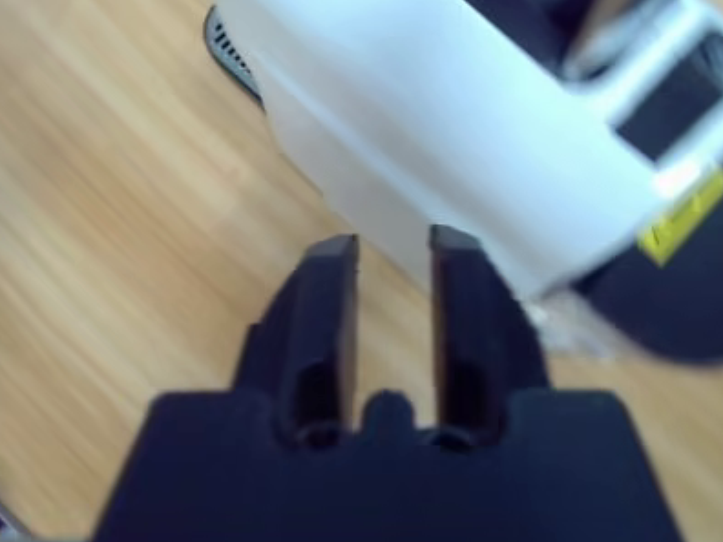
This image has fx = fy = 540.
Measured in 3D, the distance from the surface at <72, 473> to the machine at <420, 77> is 31.3 cm.
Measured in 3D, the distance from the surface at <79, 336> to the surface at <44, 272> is 4.7 cm.
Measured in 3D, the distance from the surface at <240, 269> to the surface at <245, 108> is 11.2 cm.
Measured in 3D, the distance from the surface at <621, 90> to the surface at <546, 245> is 5.5 cm.
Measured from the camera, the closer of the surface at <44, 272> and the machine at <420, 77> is the machine at <420, 77>.
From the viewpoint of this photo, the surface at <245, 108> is 37.8 cm away.
